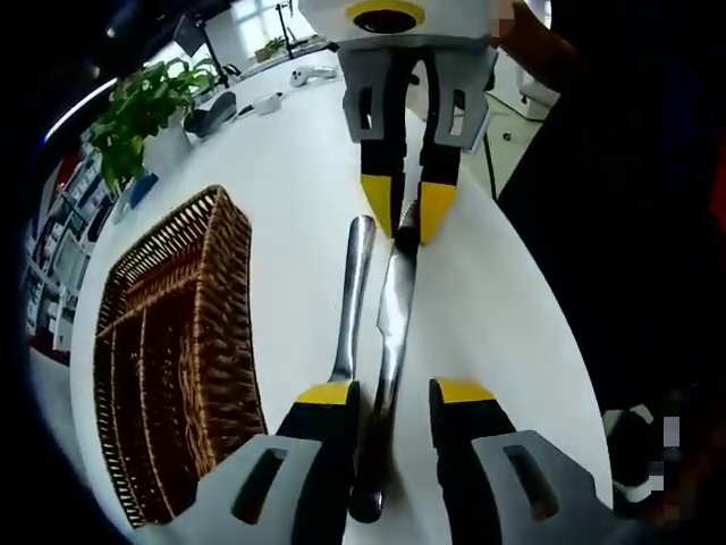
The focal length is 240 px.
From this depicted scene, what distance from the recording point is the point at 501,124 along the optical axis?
1.451 m

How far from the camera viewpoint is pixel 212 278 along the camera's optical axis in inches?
4.83

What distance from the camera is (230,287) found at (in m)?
0.142

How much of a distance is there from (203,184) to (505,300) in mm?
410

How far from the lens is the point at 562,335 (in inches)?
4.89

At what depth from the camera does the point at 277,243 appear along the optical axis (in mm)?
184

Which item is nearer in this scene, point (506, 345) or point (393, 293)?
point (506, 345)

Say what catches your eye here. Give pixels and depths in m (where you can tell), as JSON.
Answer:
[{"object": "table", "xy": [284, 204], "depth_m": 0.205}, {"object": "potted plant", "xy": [142, 108]}]

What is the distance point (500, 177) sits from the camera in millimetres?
1183

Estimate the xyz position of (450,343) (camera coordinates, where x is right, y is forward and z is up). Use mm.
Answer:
(38, 134, -37)

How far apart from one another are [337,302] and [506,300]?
11.0 centimetres

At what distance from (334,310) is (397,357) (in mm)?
50

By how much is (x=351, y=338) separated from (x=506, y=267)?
11.4cm

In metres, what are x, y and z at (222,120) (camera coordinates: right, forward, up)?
(-0.399, 0.385, 0.387)

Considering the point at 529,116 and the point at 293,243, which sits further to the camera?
the point at 529,116

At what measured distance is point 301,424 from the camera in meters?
0.069

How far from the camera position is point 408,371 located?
129 mm

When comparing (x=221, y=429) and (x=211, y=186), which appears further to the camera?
(x=211, y=186)
